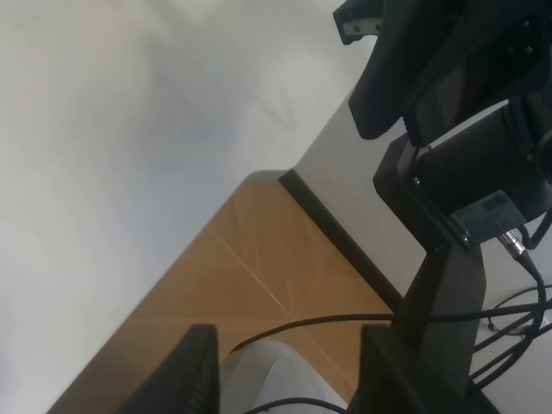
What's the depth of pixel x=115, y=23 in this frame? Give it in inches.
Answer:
11.7 inches
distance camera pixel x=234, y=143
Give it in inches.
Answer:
12.9 inches
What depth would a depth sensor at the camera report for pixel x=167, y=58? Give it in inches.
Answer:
12.4 inches
